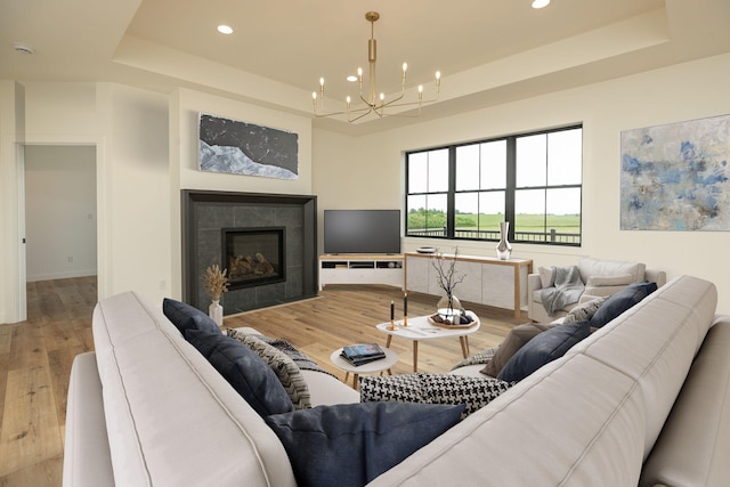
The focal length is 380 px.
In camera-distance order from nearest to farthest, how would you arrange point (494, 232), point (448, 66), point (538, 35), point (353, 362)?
point (353, 362), point (538, 35), point (448, 66), point (494, 232)

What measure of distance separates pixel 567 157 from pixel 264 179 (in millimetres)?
3882

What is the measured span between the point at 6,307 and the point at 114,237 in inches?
51.9

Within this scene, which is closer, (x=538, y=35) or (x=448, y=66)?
(x=538, y=35)

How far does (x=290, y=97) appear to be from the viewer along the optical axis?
5145mm

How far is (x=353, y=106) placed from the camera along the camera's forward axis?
5887 mm

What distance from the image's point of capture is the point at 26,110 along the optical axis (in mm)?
4207

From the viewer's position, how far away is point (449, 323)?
2.67 metres

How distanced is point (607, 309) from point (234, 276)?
14.1 feet

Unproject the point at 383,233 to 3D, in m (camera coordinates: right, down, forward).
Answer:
(0.30, -0.16, 6.03)

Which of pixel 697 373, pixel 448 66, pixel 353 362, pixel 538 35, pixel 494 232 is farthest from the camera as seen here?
pixel 494 232

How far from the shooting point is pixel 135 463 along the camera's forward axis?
535mm

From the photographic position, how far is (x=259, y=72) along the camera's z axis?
15.4 feet

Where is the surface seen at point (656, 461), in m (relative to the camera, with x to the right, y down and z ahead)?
(0.59, 0.44, 0.77)

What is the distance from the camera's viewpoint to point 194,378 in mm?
746

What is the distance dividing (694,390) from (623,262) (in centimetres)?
318

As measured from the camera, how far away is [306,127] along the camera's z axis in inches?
225

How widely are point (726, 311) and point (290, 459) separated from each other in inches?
175

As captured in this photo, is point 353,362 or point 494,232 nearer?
point 353,362

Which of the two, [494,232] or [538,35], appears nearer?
[538,35]

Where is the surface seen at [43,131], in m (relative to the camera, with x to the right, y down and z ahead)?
(-3.56, -1.24, 4.25)

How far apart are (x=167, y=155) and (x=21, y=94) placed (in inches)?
59.4

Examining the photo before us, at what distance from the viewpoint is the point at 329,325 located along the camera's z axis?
4211 millimetres
